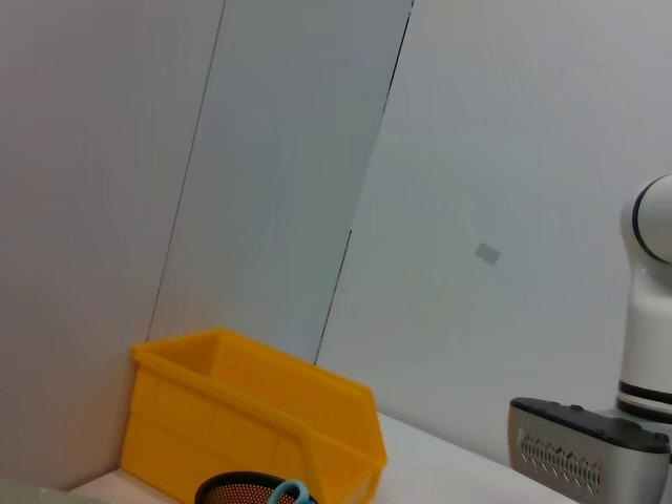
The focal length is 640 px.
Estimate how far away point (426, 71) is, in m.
0.90
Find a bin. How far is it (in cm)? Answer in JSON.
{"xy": [253, 431], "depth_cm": 52.1}
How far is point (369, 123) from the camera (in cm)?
88.9
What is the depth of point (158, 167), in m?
0.53
